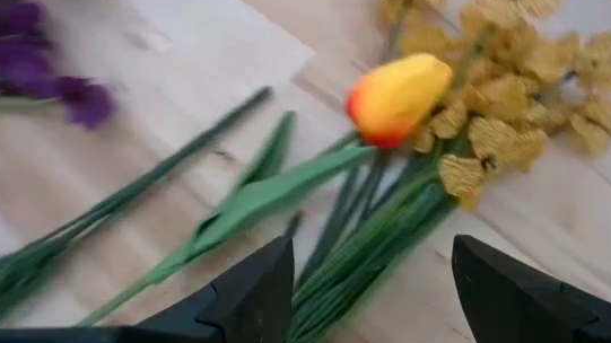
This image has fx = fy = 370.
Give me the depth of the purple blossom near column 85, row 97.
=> Roughly 18.9 centimeters.
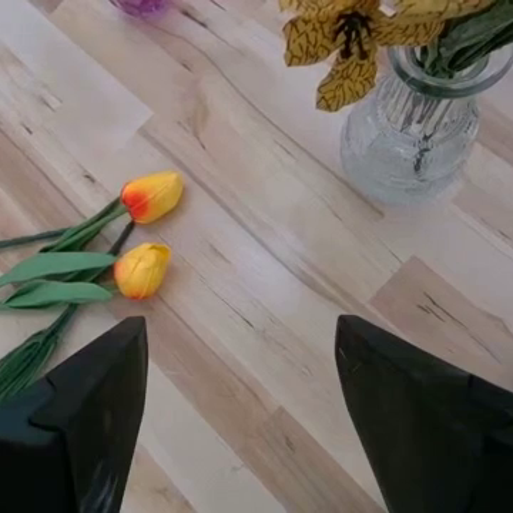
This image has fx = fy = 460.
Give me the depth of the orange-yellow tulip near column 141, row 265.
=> Roughly 30.4 centimeters.
